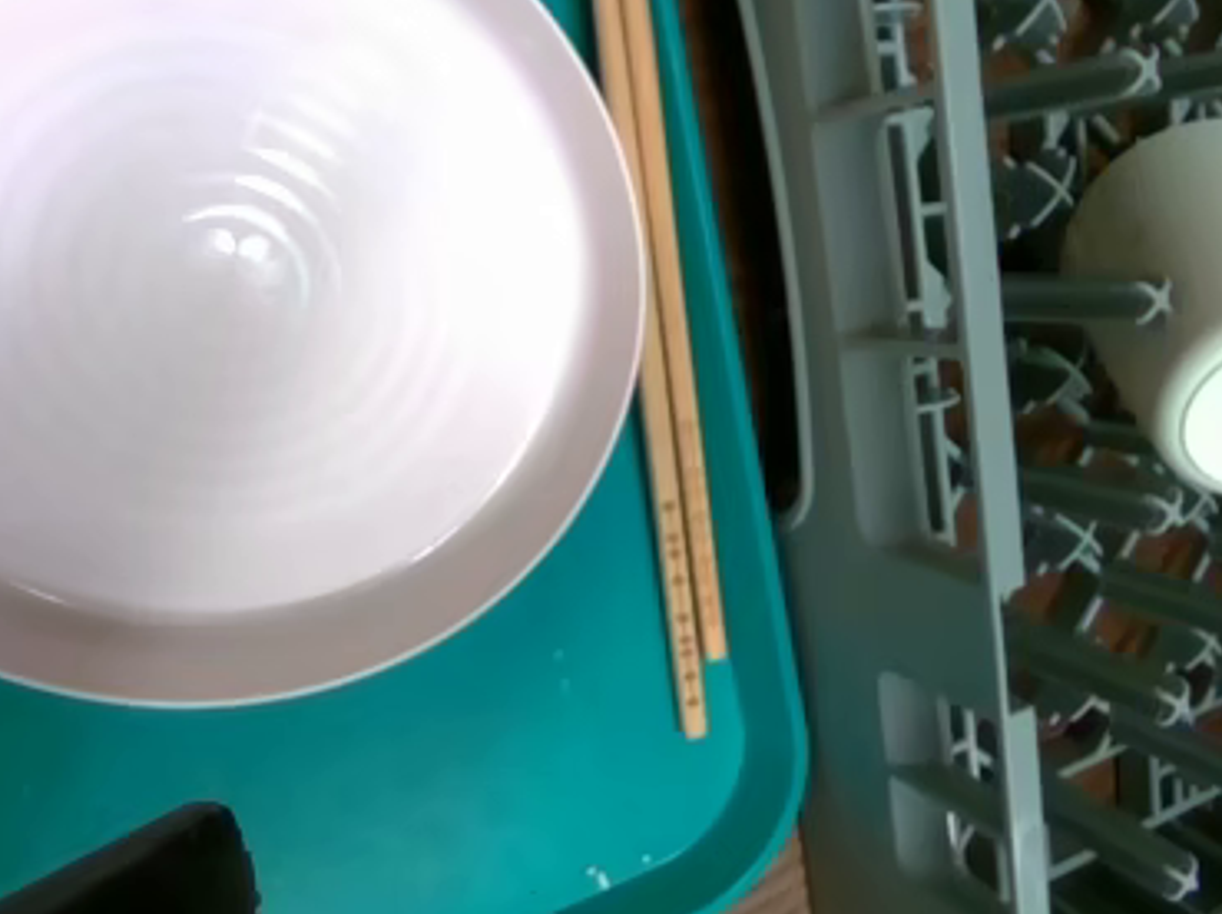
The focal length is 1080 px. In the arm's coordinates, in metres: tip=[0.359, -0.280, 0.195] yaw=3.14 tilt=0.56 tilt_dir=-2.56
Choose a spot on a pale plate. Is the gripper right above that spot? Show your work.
Pale plate: pixel (180, 296)
Where the gripper would land: (397, 509)
Offset right in the picture ≈ -0.045 m
Offset up in the picture ≈ 0.051 m
Picture right, in the arm's axes = (cos(yaw), sin(yaw)) = (cos(3.14), sin(3.14)) = (-1.000, 0.002)
Picture up, in the arm's axes = (-sin(yaw), cos(yaw)) = (-0.002, -1.000)
Move = offset right * picture right + offset up * picture up = -0.045 * (-1.000, 0.002) + 0.051 * (-0.002, -1.000) = (0.045, -0.051) m
Target = tip + move = (0.359, -0.280) + (0.045, -0.051) = (0.404, -0.331) m
Distance to move = sqrt(0.045^2 + (-0.051)^2) = 0.068 m
Lined up (within 0.02 m)? 0.068 >= 0.02, so no
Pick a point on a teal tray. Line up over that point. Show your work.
Teal tray: pixel (495, 829)
Where the gripper would land: (397, 509)
Offset right in the picture ≈ 0.022 m
Offset up in the picture ≈ -0.093 m
Picture right, in the arm's axes = (cos(yaw), sin(yaw)) = (cos(3.14), sin(3.14)) = (-1.000, 0.002)
Picture up, in the arm's axes = (-sin(yaw), cos(yaw)) = (-0.002, -1.000)
Move = offset right * picture right + offset up * picture up = 0.022 * (-1.000, 0.002) + (-0.093) * (-0.002, -1.000) = (-0.022, 0.093) m
Target = tip + move = (0.359, -0.280) + (-0.022, 0.093) = (0.337, -0.187) m
Distance to move = sqrt((-0.022)^2 + 0.093^2) = 0.096 m
Lined up already (within 0.02 m)? 0.096 >= 0.02, so no
